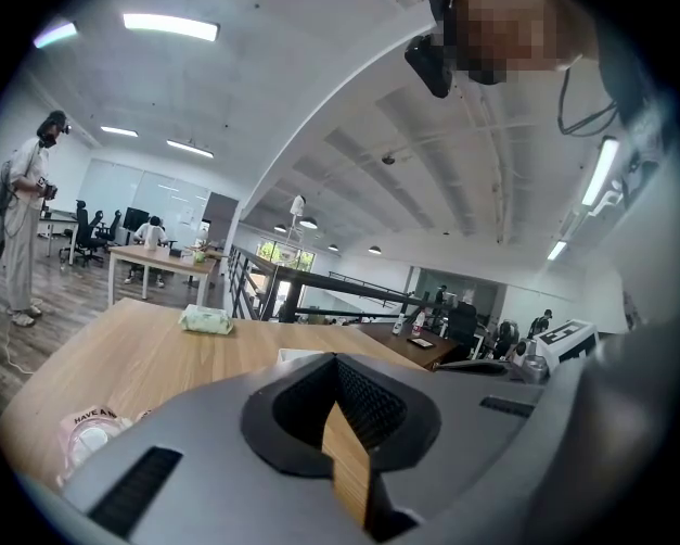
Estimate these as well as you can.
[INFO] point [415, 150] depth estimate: 2.42 metres
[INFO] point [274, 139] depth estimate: 2.95 metres
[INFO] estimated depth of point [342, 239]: 6.51 metres
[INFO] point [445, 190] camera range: 3.24 metres
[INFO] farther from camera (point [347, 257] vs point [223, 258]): point [347, 257]
